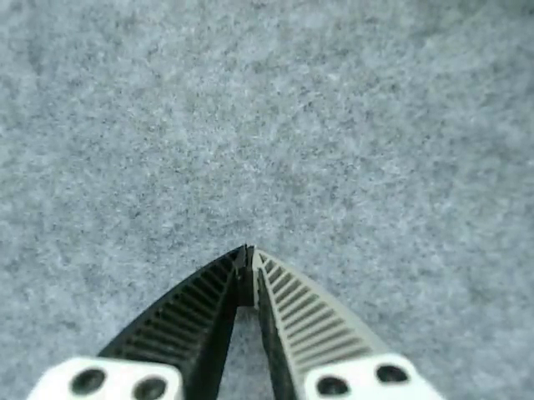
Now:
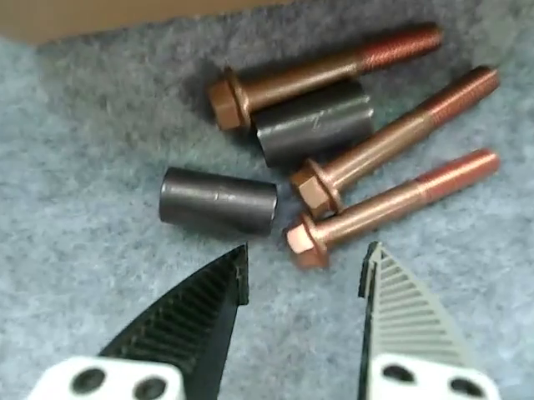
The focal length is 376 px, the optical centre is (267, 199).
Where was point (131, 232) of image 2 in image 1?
[522, 74]
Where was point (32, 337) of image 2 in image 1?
[384, 210]
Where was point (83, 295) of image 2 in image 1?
[453, 157]
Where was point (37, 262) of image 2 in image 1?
[399, 116]
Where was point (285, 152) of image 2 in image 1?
out of view
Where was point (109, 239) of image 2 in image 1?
[493, 83]
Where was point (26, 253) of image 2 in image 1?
[388, 105]
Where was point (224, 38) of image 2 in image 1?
out of view
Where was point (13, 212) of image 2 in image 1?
[378, 55]
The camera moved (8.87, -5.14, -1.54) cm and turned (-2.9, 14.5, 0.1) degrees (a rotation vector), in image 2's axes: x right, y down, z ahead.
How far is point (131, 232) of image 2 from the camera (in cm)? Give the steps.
In image 1: (522, 74)
Lens distortion: small
Without the rotation = (522, 74) rotated by (2.9, -14.5, -0.1) degrees = (404, 69)
Parallax in x = 404 - 131 = 273 px
Pixels from centre = 404 - 267 = 137 px
Depth = (focal length · move right - pixels from centre · move ahead) / parallax = (376 · 8.87 - 137 · (-1.54)) / 273 = (3335.12 - (-210.98)) / 273 = 3546.1 / 273 = 13.0 cm
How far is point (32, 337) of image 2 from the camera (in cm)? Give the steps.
In image 1: (384, 210)
Lens distortion: small
Without the rotation = (384, 210) rotated by (2.9, -14.5, -0.1) degrees = (285, 191)
Parallax in x = 285 - 32 = 253 px
Pixels from centre = 285 - 267 = 18 px
Depth = (focal length · move right - pixels from centre · move ahead) / parallax = (376 · 8.87 - 18 · (-1.54)) / 253 = (3335.12 - (-27.72)) / 253 = 3362.84 / 253 = 13.3 cm
